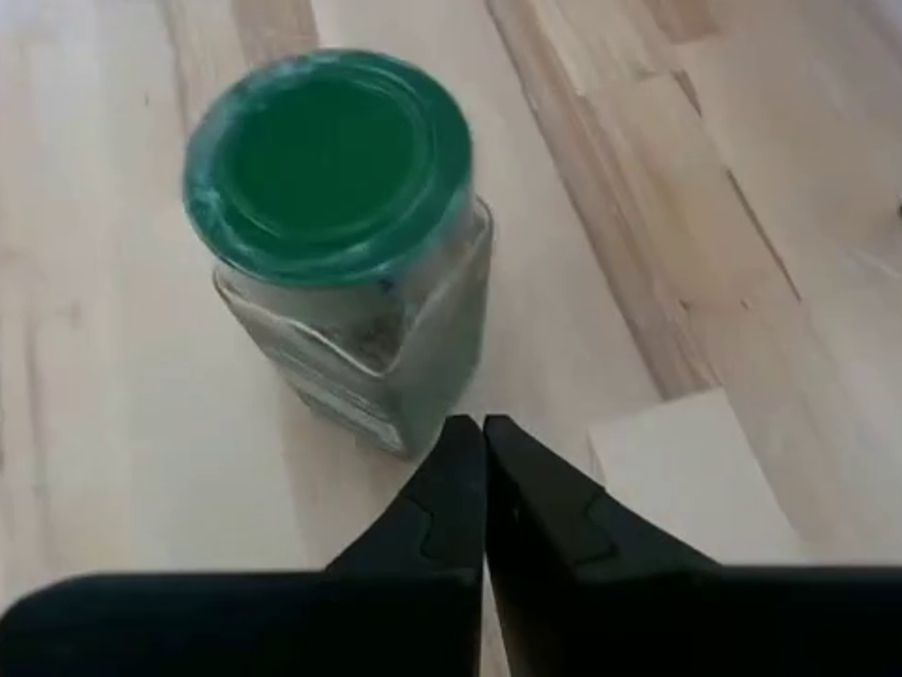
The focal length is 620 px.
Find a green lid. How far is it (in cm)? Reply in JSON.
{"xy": [327, 168], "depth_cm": 8.9}
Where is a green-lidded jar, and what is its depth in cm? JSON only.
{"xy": [341, 217], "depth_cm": 8.7}
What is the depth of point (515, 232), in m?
0.210
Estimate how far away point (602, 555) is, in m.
0.060
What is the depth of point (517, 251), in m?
0.207
